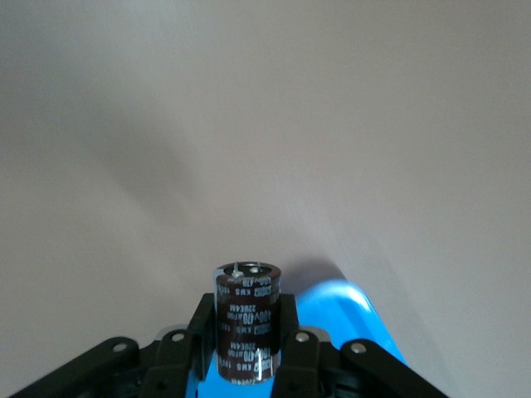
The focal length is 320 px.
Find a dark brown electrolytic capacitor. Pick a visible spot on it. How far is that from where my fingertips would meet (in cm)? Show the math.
Where the fingertips would meet: pixel (248, 324), depth ≈ 16.4 cm
Dark brown electrolytic capacitor: pixel (246, 322), depth ≈ 12.9 cm
Ahead = object depth - fingertip depth = 12.9 - 16.4 = -3.5 cm
Right of the fingertips ≈ 0.2 cm
Down from the fingertips ≈ -1.4 cm
Straight-line distance = sqrt(ahead^2 + right^2 + down^2) = sqrt((-3.5)^2 + 0.2^2 + (-1.4)^2) = 3.8 cm
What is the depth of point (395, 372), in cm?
9.7
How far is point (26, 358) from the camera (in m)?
0.269
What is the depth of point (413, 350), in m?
0.343
